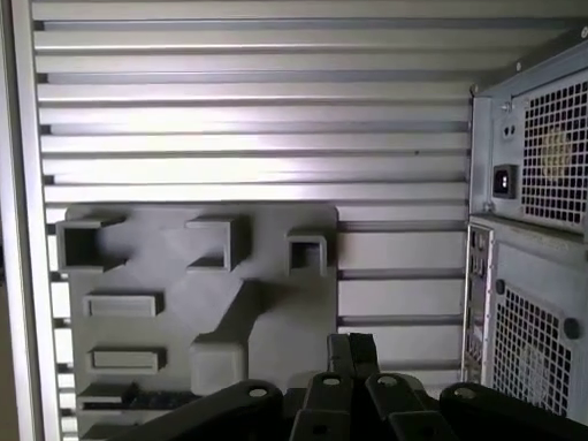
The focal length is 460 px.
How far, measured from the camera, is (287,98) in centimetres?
35.7

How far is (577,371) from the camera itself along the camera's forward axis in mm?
208

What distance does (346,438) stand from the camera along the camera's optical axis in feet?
0.294

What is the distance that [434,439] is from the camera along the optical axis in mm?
87

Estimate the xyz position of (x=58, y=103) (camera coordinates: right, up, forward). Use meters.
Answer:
(-0.187, 0.093, 0.368)

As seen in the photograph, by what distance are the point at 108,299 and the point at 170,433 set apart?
0.296 meters

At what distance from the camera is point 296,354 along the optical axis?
0.373 meters

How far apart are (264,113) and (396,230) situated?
14.1 centimetres

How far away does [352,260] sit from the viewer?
14.51 inches

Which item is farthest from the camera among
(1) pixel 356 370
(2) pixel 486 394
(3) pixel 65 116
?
(3) pixel 65 116

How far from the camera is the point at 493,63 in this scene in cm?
34.7

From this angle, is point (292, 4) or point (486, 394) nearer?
point (486, 394)

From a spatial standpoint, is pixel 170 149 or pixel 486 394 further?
pixel 170 149

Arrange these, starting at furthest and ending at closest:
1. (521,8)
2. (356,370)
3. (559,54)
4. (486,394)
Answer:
(521,8) > (559,54) > (356,370) > (486,394)

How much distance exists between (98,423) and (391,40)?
1.281 ft

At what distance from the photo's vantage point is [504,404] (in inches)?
4.15

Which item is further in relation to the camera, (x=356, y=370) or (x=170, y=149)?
(x=170, y=149)

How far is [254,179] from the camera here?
1.197 ft

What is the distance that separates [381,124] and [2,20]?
0.307m

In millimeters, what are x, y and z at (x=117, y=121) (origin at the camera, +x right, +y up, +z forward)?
(-139, 78, 366)

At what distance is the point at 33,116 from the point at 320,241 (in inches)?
9.84

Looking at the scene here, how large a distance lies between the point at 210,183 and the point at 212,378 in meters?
0.176

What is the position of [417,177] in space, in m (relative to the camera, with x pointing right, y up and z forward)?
(0.098, 0.034, 0.359)
